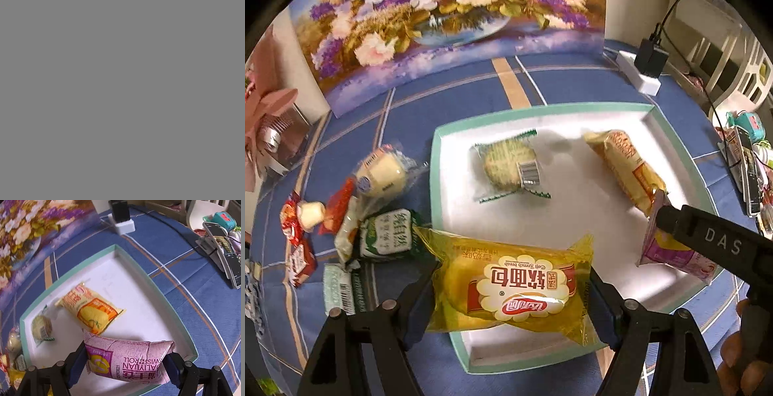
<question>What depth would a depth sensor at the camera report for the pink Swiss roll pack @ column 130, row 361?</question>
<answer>Close to 0.081 m.</answer>
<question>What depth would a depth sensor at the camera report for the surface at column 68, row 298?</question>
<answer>Close to 0.155 m.</answer>
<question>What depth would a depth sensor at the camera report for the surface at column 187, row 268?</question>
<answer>Close to 0.182 m.</answer>
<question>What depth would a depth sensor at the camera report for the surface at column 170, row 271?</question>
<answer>Close to 0.185 m.</answer>
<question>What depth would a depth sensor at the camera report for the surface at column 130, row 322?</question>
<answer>Close to 0.161 m.</answer>
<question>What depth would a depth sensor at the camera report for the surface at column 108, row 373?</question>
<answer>Close to 0.084 m.</answer>
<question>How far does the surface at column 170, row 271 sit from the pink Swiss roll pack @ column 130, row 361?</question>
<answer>Approximately 0.170 m.</answer>
